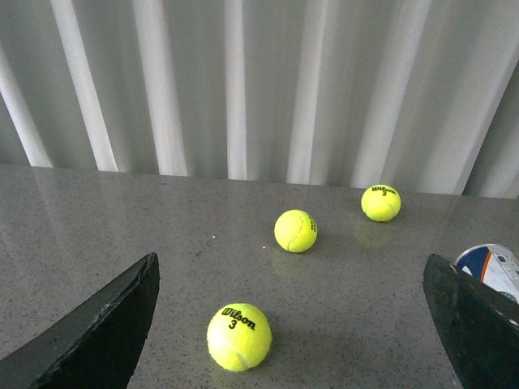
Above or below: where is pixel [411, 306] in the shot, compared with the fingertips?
below
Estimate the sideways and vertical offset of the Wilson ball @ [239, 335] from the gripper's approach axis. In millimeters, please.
28 left, 208 down
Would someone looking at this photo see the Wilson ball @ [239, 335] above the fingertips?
no
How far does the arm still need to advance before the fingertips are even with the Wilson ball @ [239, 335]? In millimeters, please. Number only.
132
